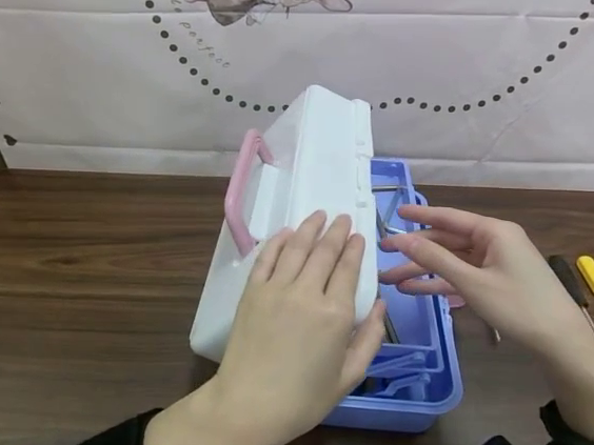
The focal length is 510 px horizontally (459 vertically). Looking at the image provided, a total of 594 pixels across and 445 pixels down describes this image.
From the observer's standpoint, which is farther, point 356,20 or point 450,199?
point 450,199

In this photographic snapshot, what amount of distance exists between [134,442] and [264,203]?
0.658ft

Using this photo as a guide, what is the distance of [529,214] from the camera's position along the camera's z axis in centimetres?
65.9

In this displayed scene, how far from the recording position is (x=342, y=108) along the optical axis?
0.442 metres

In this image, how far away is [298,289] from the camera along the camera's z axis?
0.272 meters

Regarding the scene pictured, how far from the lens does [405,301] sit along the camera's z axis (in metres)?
0.406

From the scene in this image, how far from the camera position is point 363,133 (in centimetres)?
42.6

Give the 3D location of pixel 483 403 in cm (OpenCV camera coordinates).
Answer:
(16.2, 17.2, 46.7)

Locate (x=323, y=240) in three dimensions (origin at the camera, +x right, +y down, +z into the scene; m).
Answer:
(0.016, 0.011, 0.300)

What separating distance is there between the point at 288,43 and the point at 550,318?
41.8 cm

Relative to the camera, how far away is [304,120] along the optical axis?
0.411 meters

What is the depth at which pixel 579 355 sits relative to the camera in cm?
27.7

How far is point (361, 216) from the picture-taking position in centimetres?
34.7

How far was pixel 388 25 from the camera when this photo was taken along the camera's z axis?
21.46 inches

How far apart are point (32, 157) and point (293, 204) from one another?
0.503 metres

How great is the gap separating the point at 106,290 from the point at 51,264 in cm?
8.3

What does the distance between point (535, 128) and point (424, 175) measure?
0.148 meters

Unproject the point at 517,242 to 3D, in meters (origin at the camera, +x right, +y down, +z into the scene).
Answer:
(0.126, 0.012, 0.297)

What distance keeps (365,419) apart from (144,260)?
304 millimetres
